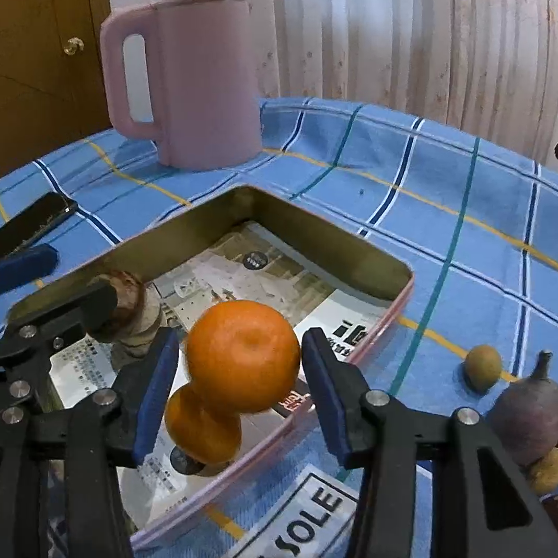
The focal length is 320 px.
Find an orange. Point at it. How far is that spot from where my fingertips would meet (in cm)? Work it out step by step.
Where the fingertips would meet: at (240, 340), depth ≈ 12.9 cm
Orange: at (241, 350), depth ≈ 10.2 cm
Forward = object depth − fingertip depth = 10.2 − 12.9 = -2.7 cm
Right of the fingertips ≈ 0.0 cm
Down from the fingertips ≈ -0.4 cm
Straight-line distance = √(forward² + right² + down²) = √((-2.7)² + 0.0² + (-0.4)²) = 2.7 cm
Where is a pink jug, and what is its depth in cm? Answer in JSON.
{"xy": [197, 37], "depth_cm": 28.3}
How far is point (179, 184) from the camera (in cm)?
34.7
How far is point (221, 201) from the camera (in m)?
0.238
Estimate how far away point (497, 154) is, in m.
0.252
